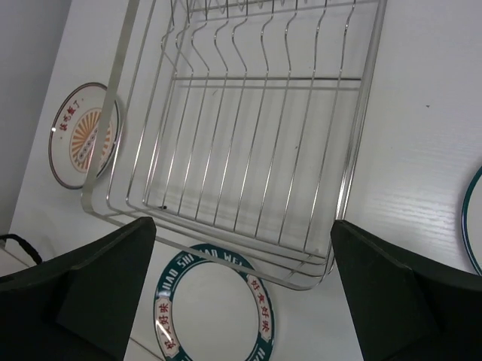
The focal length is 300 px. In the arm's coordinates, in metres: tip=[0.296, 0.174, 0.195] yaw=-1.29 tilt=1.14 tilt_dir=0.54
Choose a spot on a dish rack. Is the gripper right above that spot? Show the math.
Dish rack: pixel (246, 97)
Going straight down, the gripper lands at: (332, 238)
Offset right in the image ≈ -0.099 m
Offset up in the image ≈ 0.190 m
Image right, in the arm's axes = (cos(yaw), sin(yaw)) = (cos(-1.29), sin(-1.29)) = (0.277, -0.961)
Image up, in the arm's axes = (-sin(yaw), cos(yaw)) = (0.961, 0.277)
Move = offset right * image right + offset up * image up = -0.099 * (0.277, -0.961) + 0.190 * (0.961, 0.277) = (0.155, 0.148) m
New position = tip + move = (0.296, 0.174) + (0.155, 0.148) = (0.451, 0.322) m
Distance to move = sqrt(0.155^2 + 0.148^2) = 0.214 m
Lined up (within 0.02 m)? 0.214 >= 0.02, so no
